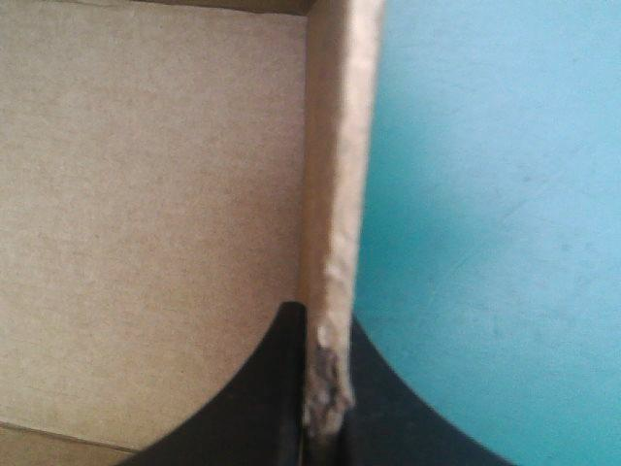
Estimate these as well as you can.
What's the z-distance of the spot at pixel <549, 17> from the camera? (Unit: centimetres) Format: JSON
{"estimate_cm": 15.9}

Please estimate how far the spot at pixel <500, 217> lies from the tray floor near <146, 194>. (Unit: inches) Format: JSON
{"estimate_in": 5.0}

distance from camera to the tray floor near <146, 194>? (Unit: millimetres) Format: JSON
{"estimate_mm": 171}

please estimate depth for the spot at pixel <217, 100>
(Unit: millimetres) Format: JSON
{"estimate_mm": 162}

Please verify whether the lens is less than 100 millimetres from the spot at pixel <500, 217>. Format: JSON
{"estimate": false}

